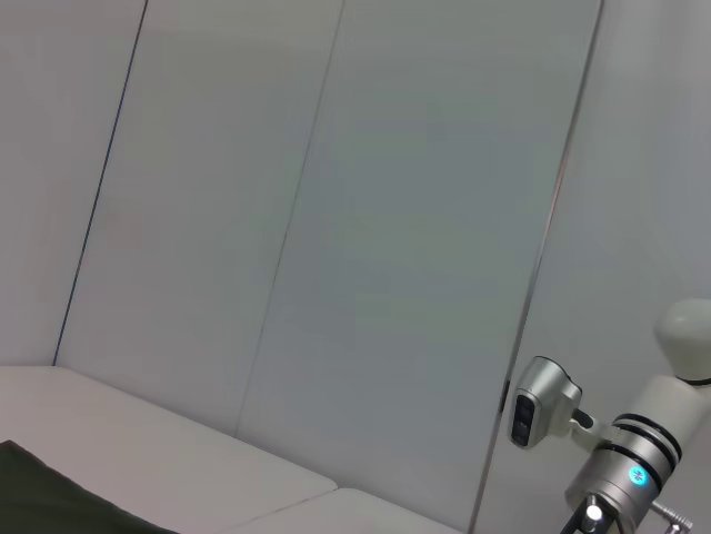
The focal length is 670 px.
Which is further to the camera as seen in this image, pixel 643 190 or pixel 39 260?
pixel 39 260

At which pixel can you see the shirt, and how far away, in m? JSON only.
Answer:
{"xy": [44, 502], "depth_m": 0.620}

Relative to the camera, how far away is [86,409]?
3.046 feet

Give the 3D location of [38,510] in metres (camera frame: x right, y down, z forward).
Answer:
(-0.273, 0.211, 0.603)

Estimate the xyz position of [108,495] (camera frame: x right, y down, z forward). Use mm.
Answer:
(-235, 221, 671)

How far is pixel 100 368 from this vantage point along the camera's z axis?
1096 mm

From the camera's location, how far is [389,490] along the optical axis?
0.88 meters

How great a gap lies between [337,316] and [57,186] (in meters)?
0.49

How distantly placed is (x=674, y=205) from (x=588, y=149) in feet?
0.39

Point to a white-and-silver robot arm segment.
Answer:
(622, 456)

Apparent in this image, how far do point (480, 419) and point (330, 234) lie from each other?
0.32 meters

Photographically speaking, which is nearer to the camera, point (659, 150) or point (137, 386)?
point (659, 150)

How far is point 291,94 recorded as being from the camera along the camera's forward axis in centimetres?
100.7

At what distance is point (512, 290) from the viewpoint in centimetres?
84.0

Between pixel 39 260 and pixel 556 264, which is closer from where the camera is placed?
pixel 556 264

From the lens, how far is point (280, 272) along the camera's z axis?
3.220 feet

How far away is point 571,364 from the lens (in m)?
0.80

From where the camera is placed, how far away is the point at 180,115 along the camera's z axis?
108.5 centimetres

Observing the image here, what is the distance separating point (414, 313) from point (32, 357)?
2.062 feet
